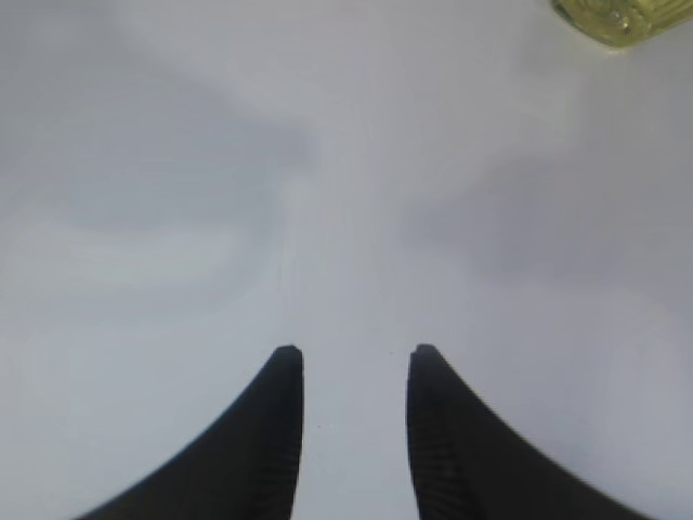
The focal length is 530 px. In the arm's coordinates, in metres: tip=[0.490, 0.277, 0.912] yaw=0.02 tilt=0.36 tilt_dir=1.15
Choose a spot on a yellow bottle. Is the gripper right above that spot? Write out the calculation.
Yellow bottle: pixel (617, 22)
Where the gripper would land: (305, 292)
Gap right in the image ≈ 0.156 m
Gap up in the image ≈ 0.137 m
Image right, in the arm's axes = (cos(yaw), sin(yaw)) = (cos(0.02), sin(0.02)) = (1.000, 0.020)
Image up, in the arm's axes = (-sin(yaw), cos(yaw)) = (-0.020, 1.000)
Move = gap right × image right + gap up × image up = 0.156 × (1.000, 0.020) + 0.137 × (-0.020, 1.000) = (0.153, 0.140) m
Target = tip + move = (0.490, 0.277) + (0.153, 0.140) = (0.643, 0.417) m
Distance to move = √(0.153² + 0.140²) = 0.207 m
Lined up (within 0.02 m)? 0.207 ≥ 0.02, so no
